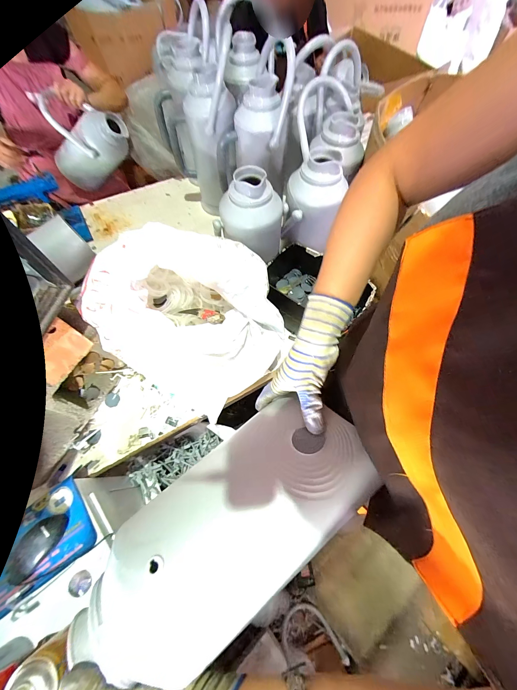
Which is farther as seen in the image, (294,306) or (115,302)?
(294,306)

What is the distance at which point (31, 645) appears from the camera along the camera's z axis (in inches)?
17.75

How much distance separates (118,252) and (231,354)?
0.338m

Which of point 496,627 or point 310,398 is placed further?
point 310,398

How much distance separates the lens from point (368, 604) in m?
1.072

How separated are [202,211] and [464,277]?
1.112m

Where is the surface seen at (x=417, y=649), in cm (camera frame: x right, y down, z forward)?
(62.2, 119.3, 100.6)

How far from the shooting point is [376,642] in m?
1.003

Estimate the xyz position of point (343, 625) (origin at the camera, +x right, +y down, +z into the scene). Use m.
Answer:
(0.347, 1.138, 1.043)

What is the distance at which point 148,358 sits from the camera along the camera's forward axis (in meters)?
0.622

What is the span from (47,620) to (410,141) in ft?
3.014

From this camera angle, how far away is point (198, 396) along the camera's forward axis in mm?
697

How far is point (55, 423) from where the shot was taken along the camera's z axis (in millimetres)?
660

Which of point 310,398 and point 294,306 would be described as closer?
point 310,398

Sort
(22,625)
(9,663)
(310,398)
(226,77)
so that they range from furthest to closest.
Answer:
(226,77), (22,625), (9,663), (310,398)

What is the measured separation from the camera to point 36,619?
0.465m

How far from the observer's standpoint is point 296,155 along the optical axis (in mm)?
984

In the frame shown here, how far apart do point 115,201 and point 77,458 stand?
3.168 ft

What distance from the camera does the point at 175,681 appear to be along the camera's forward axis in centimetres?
22.6

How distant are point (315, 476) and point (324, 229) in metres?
0.647

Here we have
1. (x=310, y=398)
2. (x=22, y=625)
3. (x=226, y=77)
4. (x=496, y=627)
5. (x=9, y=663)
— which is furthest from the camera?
(x=226, y=77)

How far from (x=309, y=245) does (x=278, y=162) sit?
1.187 ft

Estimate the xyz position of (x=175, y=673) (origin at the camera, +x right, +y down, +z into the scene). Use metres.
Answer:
(-0.073, 0.290, 0.227)
